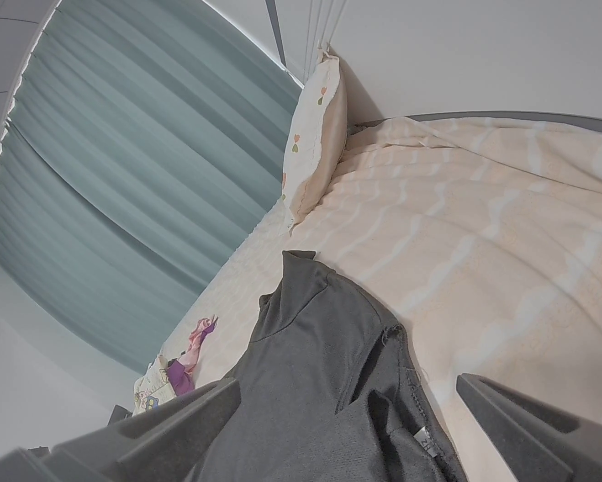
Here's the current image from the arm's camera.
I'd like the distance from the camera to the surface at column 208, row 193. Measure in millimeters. about 1582 mm
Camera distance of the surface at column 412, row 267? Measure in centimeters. about 20.2 cm
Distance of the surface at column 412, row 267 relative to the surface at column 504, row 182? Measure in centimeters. about 12.0 cm
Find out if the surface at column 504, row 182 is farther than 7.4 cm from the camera yes
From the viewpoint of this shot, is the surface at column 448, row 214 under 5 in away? no
